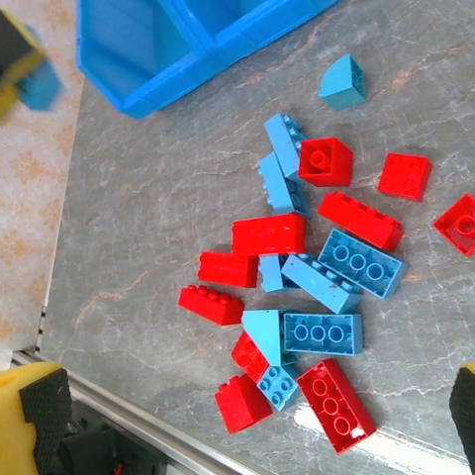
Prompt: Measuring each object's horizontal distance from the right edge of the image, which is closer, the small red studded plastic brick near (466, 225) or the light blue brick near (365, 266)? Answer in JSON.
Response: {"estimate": "the small red studded plastic brick"}

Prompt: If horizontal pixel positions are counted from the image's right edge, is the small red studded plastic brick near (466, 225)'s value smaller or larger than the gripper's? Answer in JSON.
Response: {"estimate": "smaller"}

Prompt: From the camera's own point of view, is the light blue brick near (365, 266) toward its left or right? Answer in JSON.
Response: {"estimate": "right"}

